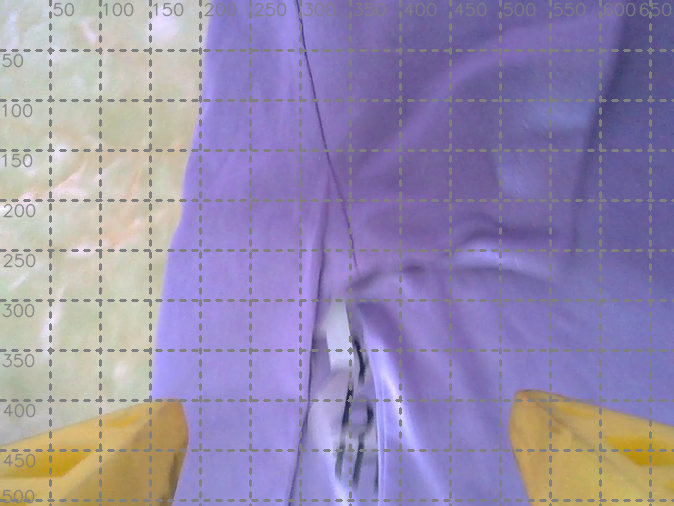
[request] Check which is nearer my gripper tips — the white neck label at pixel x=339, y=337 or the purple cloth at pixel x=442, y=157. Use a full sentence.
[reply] Of the purple cloth at pixel x=442, y=157 and the white neck label at pixel x=339, y=337, the fingertips are closer to the white neck label.
